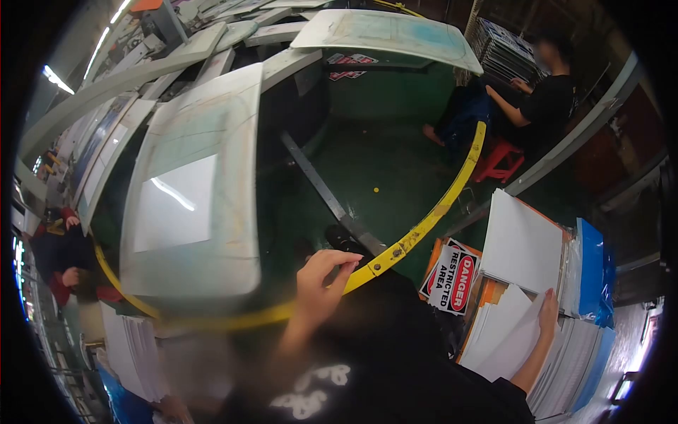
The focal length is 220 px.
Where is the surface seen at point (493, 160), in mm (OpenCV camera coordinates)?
(1020, -376, 1176)

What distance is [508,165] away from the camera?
1.253m

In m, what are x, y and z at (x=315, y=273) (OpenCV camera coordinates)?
(-0.034, 0.072, 0.262)

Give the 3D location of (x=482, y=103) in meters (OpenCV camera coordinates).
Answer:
(0.646, -0.521, 0.749)

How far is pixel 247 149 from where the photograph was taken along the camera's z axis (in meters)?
0.517

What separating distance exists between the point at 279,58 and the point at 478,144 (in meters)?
0.910

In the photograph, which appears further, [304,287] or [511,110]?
[511,110]

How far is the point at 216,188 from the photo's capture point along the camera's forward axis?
0.486m

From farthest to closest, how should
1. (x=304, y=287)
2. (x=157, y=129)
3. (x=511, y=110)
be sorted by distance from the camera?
(x=511, y=110) → (x=157, y=129) → (x=304, y=287)

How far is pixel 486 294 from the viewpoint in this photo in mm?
464

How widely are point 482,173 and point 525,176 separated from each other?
1001mm

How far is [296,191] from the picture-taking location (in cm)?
127.1

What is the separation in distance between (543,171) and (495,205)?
0.186 meters

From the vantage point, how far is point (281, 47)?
141.6 cm

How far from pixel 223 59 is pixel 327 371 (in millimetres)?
1259

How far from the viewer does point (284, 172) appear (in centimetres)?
118.5

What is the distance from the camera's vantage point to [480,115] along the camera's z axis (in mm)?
743

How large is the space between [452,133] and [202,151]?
1118 mm

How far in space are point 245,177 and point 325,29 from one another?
0.829 meters

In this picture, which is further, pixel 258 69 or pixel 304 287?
pixel 258 69

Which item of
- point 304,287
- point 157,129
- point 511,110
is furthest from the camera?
point 511,110

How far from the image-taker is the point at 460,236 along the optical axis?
1163 mm
